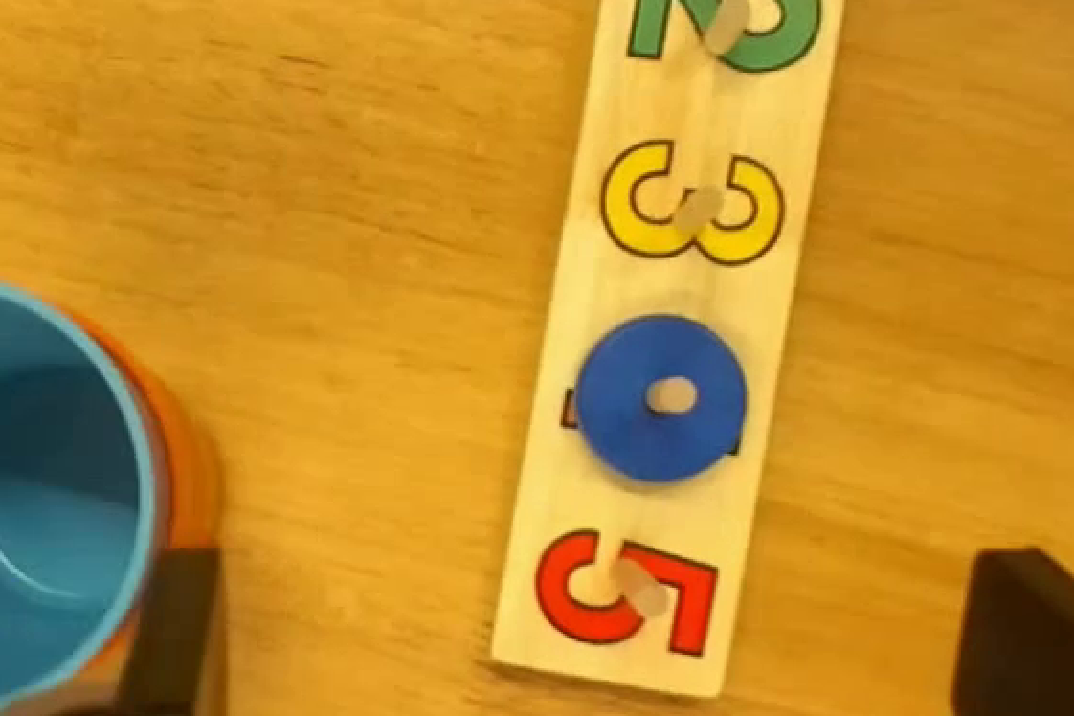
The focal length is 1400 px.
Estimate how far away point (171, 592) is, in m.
0.141
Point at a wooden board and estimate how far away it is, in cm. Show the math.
Position in the image: (701, 117)
Edges: (569, 192), (803, 233)
Size in pixels = √((803 − 569)² + (233 − 192)²) = 238 px
Physical size ≈ 5.4 cm
Distance from the camera = focal length × physical size ÷ size in pixels = 1400 × 5.4 ÷ 238 = 31.8 cm
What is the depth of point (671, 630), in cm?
32.5
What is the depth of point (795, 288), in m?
0.330
